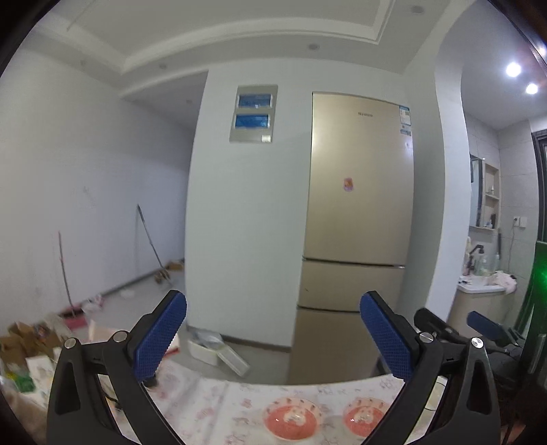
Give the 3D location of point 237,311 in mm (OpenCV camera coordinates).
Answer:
(-287, 646, 1577)

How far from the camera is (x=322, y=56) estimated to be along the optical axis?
1.232m

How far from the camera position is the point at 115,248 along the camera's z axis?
6.567 ft

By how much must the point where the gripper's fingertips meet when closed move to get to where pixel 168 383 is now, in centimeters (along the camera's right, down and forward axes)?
(-24.3, 31.8, 21.2)

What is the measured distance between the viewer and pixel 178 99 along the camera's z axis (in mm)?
1965

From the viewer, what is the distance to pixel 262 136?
4.598 ft

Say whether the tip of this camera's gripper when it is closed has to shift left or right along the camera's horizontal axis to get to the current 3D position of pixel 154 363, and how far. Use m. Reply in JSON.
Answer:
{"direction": "left", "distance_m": 0.049}

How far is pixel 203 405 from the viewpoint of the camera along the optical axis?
34.1cm

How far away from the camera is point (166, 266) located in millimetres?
3020

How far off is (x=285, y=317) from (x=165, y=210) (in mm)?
2443

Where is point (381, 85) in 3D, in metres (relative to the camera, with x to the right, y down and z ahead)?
(0.871, -1.173, 1.221)

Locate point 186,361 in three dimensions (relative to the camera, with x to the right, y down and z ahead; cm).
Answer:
(-65.3, 97.6, 124.6)

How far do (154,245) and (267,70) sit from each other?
268.3 centimetres

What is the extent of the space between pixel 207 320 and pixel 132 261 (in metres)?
1.515

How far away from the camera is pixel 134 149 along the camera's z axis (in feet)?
6.856

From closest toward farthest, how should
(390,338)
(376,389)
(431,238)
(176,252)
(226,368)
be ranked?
(390,338) < (376,389) < (431,238) < (226,368) < (176,252)

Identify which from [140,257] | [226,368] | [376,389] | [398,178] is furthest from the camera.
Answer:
[140,257]

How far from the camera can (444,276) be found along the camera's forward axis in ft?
2.922

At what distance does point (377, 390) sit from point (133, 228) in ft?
9.456

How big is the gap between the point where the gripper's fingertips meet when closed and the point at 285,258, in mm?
1356

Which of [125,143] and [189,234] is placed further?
[125,143]

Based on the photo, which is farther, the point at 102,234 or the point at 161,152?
the point at 161,152

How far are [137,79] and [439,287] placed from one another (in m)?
3.122

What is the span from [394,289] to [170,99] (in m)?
2.831

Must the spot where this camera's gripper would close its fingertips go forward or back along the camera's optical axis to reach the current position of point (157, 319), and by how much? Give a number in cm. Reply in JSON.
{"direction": "back", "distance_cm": 5.5}

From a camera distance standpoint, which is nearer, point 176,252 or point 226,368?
point 226,368

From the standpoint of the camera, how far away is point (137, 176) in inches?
88.40
